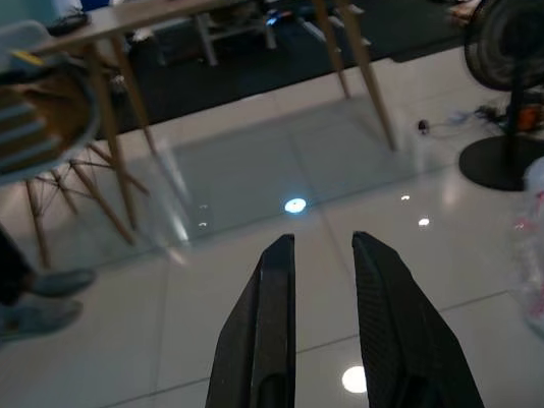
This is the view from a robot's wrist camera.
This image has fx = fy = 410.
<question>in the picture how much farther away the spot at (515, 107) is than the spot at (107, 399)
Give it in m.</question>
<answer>0.182m</answer>
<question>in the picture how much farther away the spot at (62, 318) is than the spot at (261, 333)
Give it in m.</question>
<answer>1.210m</answer>
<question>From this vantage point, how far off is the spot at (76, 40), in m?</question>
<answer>1.225m</answer>
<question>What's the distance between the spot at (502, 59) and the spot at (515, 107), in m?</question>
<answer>0.169m</answer>
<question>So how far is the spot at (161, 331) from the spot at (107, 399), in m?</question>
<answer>0.208m</answer>
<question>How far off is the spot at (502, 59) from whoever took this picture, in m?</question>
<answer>1.153m</answer>
